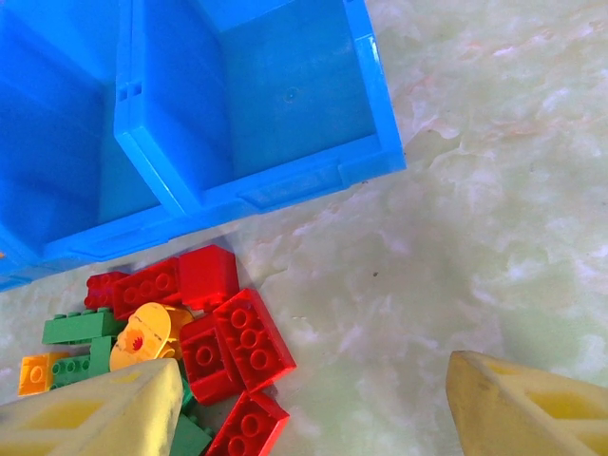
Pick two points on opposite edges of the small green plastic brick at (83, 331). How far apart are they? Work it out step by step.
Actual span: about 2.4 cm
Endpoints: (81, 314), (85, 343)
Span in the image = sqrt((85 - 81)^2 + (343 - 314)^2) = 29 px
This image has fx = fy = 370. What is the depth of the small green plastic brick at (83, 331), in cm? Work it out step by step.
Distance = focal length * actual span / span in the image = 370 * 2.4 / 29 = 30.6 cm
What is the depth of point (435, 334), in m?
0.24
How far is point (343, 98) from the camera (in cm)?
31.1
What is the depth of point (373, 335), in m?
0.25
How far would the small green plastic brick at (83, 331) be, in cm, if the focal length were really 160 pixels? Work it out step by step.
Distance = focal length * actual span / span in the image = 160 * 2.4 / 29 = 13.2 cm
